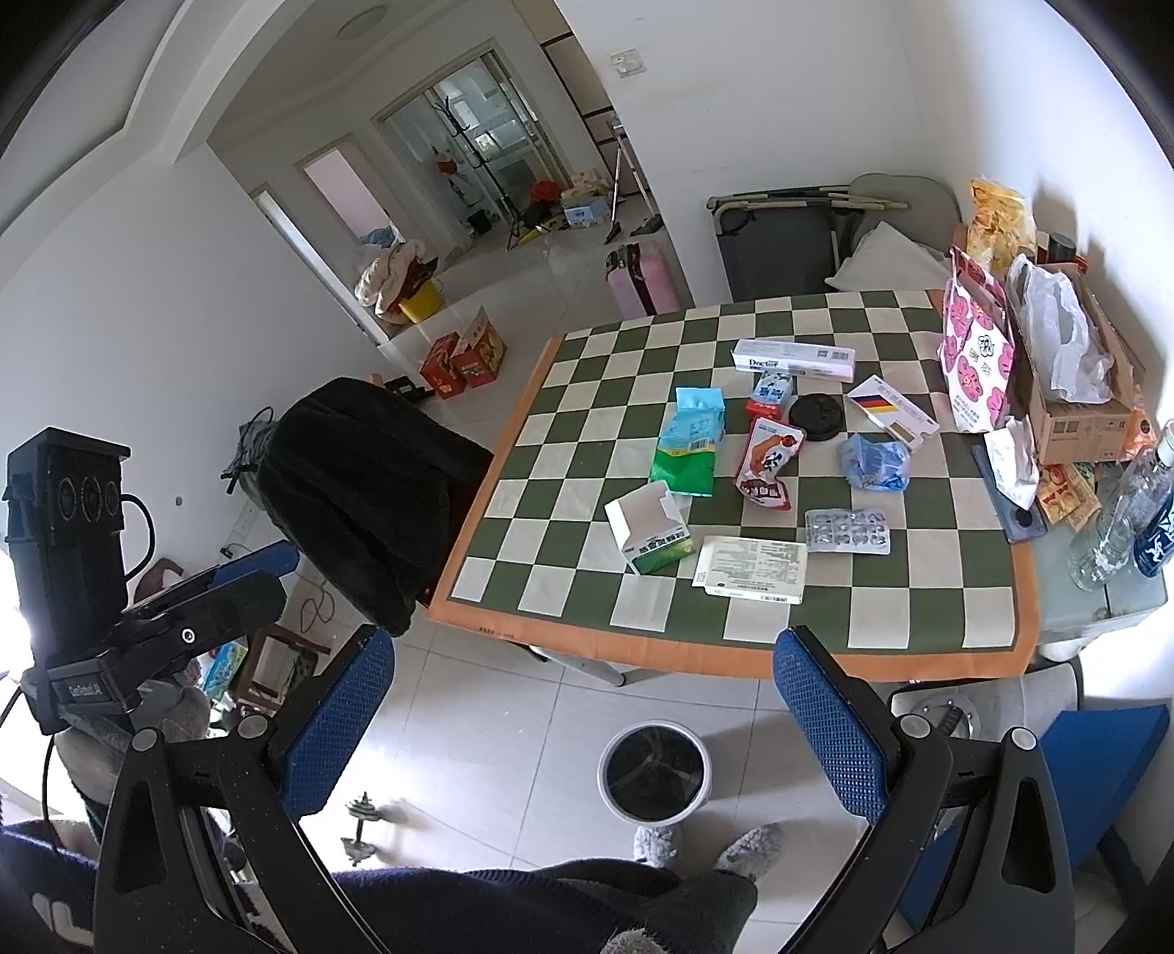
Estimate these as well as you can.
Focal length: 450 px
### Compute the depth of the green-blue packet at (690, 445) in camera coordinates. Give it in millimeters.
629 millimeters, roughly.

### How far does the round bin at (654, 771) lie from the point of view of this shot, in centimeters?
95.0 centimeters.

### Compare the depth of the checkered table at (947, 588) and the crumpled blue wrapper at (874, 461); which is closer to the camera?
That's the checkered table.

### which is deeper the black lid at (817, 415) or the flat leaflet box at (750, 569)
It's the black lid.

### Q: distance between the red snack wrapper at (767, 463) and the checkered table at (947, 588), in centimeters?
Somewhere around 30.3 centimeters.

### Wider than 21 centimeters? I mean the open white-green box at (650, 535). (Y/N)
N

